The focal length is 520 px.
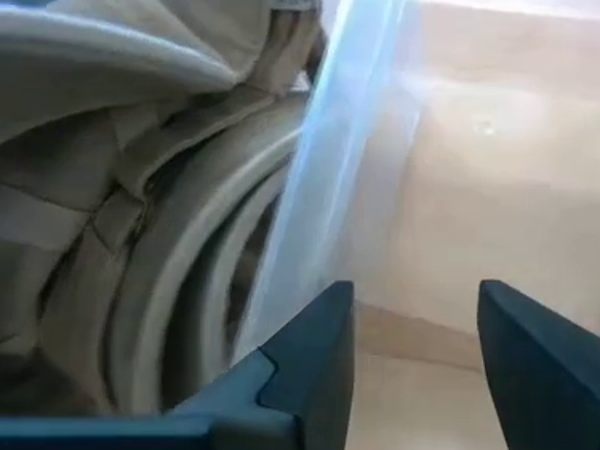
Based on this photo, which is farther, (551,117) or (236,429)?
(551,117)

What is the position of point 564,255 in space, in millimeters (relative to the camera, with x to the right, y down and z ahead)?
(120, 14, 222)

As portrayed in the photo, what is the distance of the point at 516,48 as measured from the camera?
253 mm

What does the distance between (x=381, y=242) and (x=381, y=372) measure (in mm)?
61

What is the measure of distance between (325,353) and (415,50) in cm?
23.5

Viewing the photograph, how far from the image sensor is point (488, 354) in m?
0.094

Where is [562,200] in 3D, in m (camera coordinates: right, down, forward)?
(0.123, -0.011, 0.228)

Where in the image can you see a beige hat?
[77,208]

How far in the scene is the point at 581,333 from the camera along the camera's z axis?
0.074 meters

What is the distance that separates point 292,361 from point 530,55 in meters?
0.239

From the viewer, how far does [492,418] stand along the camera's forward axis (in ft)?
0.710

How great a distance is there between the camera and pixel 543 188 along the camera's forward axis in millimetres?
233

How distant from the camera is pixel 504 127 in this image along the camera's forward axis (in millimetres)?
246

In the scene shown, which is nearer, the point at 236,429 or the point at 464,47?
the point at 236,429

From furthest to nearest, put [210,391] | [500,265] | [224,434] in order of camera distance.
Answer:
[500,265] → [210,391] → [224,434]

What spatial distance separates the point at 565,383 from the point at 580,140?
0.669 ft

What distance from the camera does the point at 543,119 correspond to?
0.240 meters

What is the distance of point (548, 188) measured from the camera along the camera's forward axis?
9.13 inches
